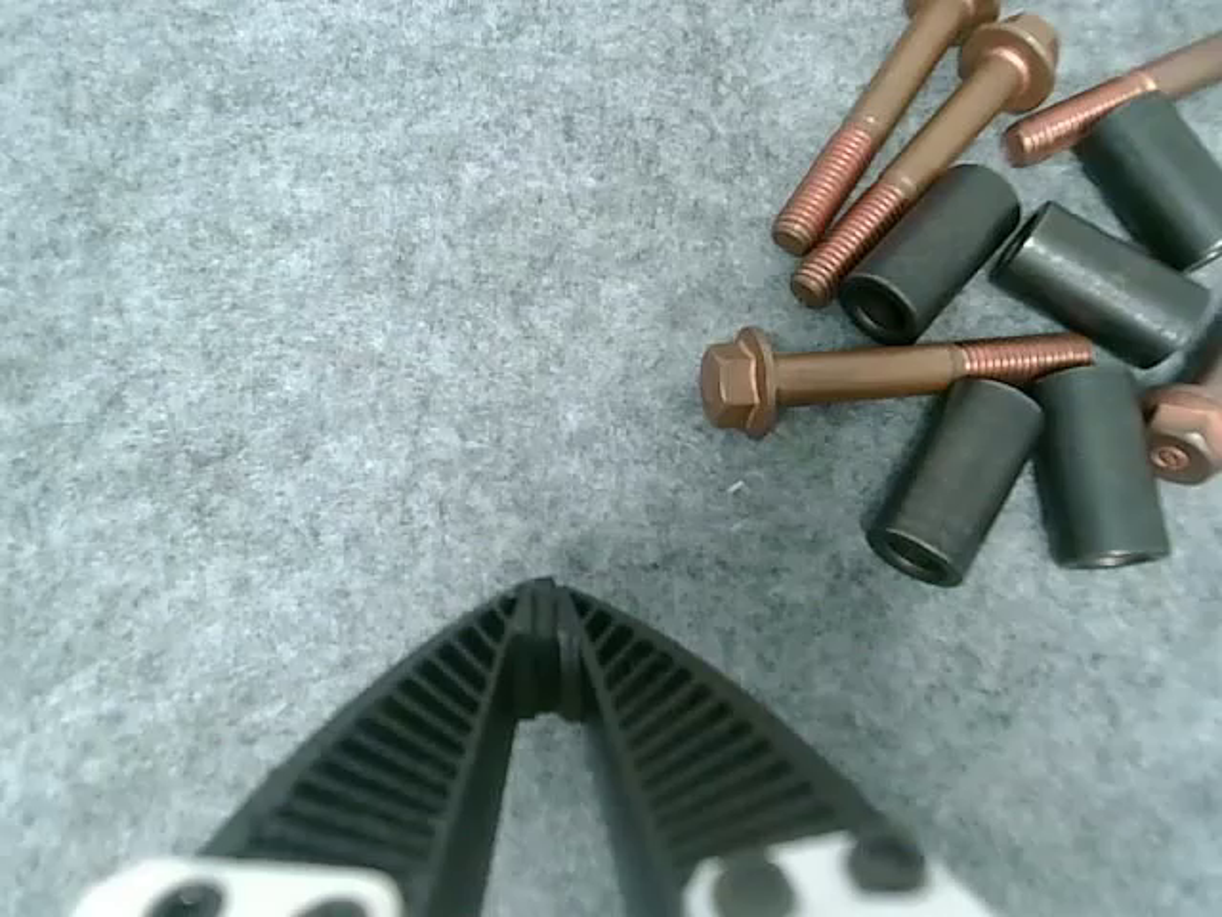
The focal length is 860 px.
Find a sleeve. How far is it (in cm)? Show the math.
Location: (955, 480)
Endpoints: (904, 572), (1005, 386)
Span in the image = sqrt((1005 - 904)^2 + (572 - 386)^2) = 212 px
Real span ≈ 3.7 cm
Distance from the camera = focal length * real span / span in the image = 860 * 3.7 / 212 = 15.0 cm
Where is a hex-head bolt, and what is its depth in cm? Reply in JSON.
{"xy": [888, 369], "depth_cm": 15.8}
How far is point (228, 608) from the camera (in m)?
0.153
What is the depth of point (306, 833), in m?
0.080
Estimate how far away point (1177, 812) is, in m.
0.148
